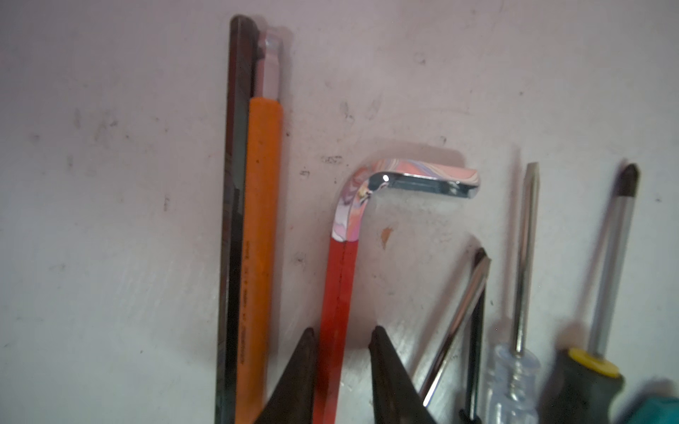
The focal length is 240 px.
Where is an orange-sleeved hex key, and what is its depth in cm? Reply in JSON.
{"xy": [265, 122], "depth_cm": 7.9}
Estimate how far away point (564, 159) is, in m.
0.095
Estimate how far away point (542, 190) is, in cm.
9.6
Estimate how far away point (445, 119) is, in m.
0.091
